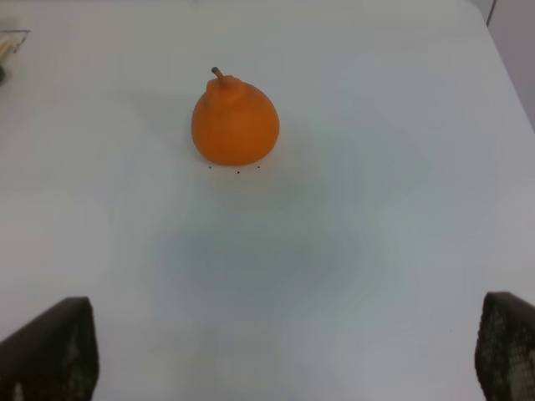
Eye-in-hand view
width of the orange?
Approx. 82mm
